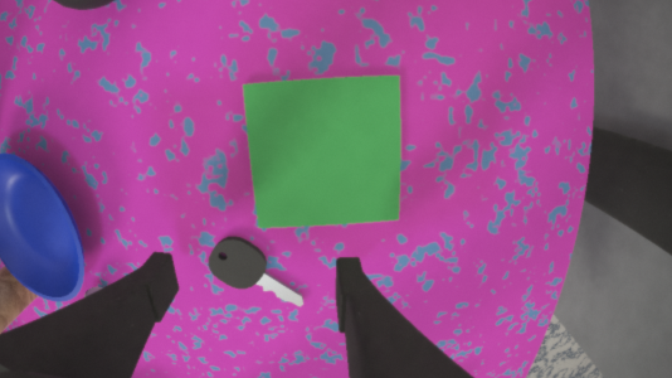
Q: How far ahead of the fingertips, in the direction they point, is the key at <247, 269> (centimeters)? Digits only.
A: 1.4
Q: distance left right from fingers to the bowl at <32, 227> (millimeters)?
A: left by 128
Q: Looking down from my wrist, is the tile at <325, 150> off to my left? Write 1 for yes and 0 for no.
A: 0
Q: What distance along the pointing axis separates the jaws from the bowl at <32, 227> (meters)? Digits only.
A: 0.014
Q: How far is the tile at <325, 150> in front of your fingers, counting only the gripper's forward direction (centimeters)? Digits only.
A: 1.4
